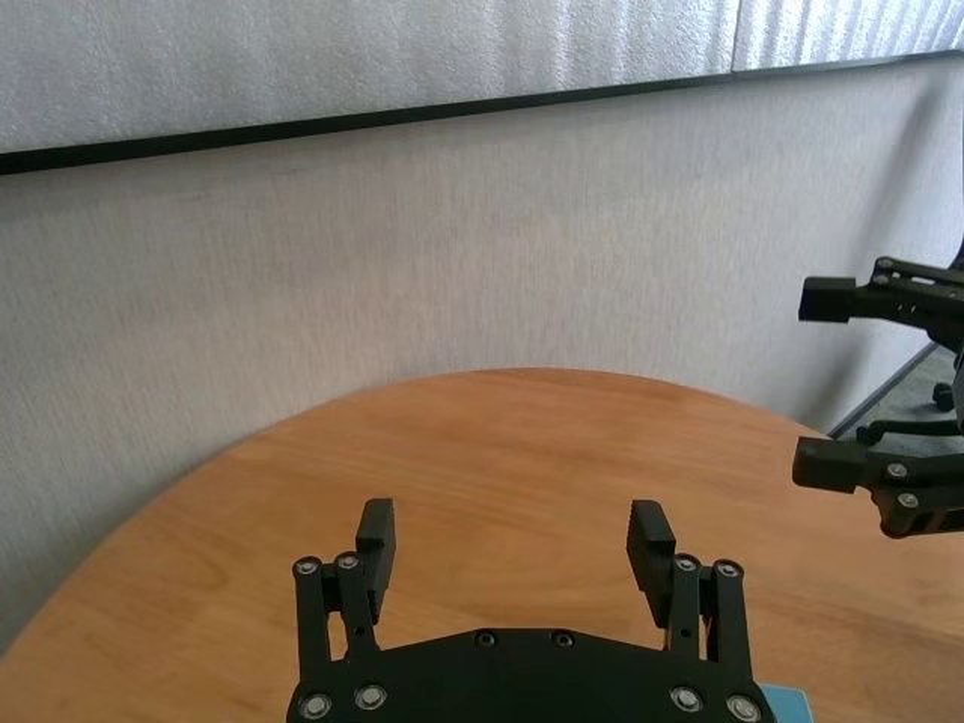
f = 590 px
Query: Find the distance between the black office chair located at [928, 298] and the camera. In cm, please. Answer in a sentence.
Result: That's 21.6 cm.
